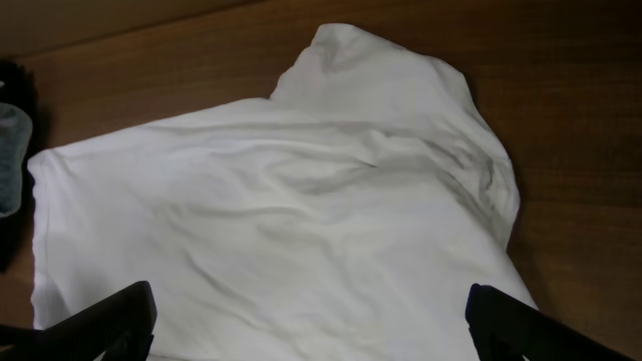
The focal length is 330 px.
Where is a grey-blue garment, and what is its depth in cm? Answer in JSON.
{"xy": [16, 126], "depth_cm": 49.3}
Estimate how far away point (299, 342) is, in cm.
32.3
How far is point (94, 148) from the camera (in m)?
0.468
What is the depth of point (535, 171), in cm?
27.3
